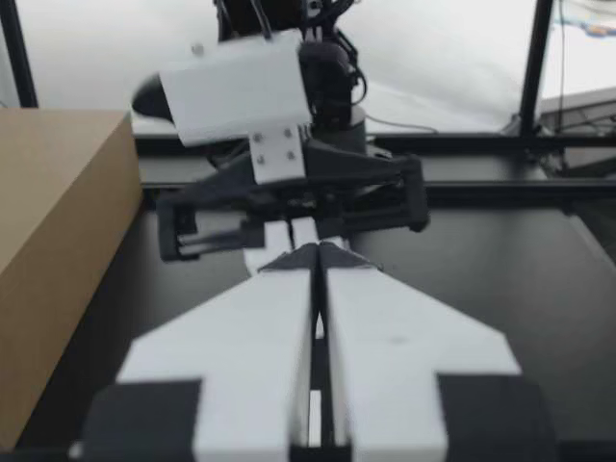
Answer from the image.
So how far away from us is the box @ (x=53, y=232) in this picture? Report lengths in m. Digits only. 0.514
From where the camera stands, is the surface at (x=600, y=377) or the surface at (x=152, y=28) closer? surface at (x=600, y=377)
Please verify whether the lens is less than 0.4 m from the surface at (x=11, y=91). Yes or no? no
The surface at (x=565, y=310) — depth? Report lengths in m. Digits only. 0.591
I need to know: is the surface at (x=56, y=24) nearer the camera than the surface at (x=141, y=182) is? Yes or no? no
How far is the surface at (x=176, y=279) from where the picture was taken? Report lengths in m. Digits only. 0.634
How far is the box @ (x=53, y=232) from the surface at (x=600, y=377)? Report lengths in m. Digits only. 0.474
